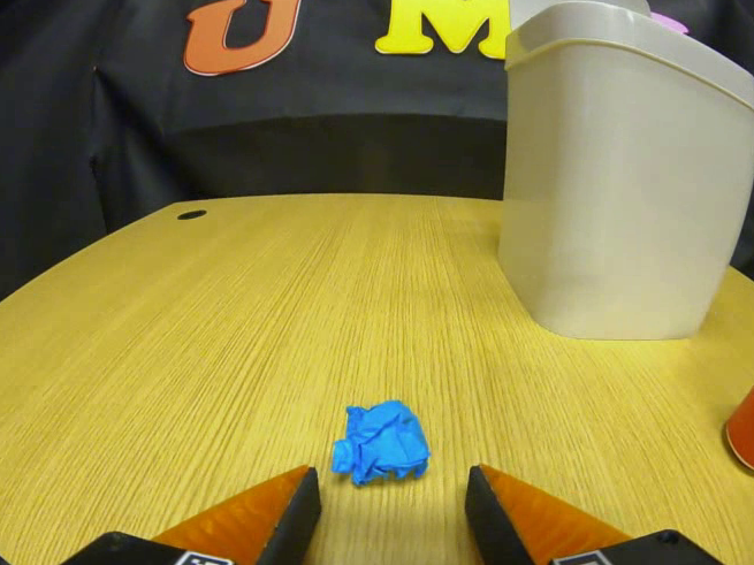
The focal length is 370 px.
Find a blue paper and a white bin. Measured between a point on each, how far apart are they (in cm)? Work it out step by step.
Blue paper: at (383, 445), depth ≈ 14.0 cm
White bin: at (634, 104), depth ≈ 13.5 cm
Offset in the image plane ≈ 24.3 cm
Depth offset = 14.0 - 13.5 = 0.5 cm
Distance = sqrt(offset in the image plane^2 + depth offset^2) = sqrt(24.3^2 + 0.5^2) = 24.3 cm
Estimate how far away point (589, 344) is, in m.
0.234
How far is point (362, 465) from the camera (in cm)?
13.6
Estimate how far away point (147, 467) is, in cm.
13.0
